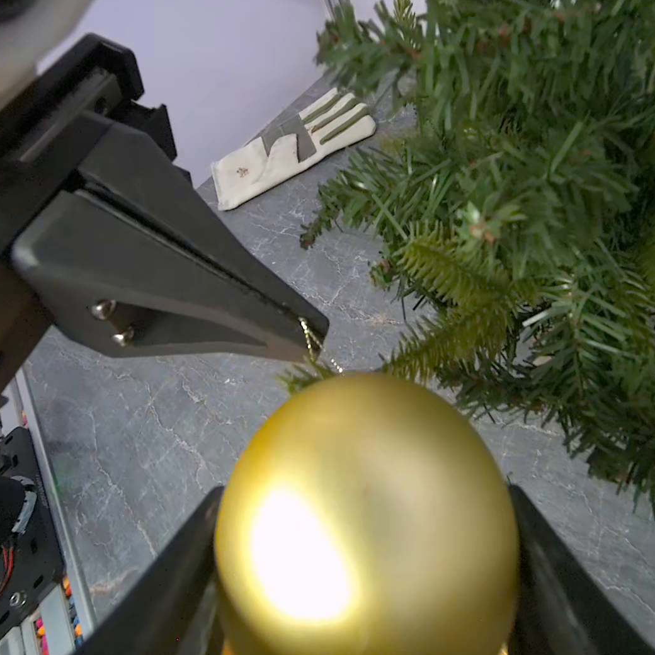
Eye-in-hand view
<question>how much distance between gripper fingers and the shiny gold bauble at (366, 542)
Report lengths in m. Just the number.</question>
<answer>0.033</answer>
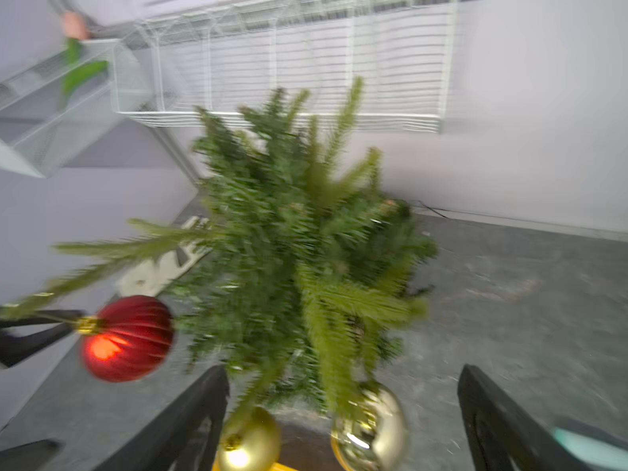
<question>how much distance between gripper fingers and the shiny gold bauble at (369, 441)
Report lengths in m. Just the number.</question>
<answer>0.127</answer>
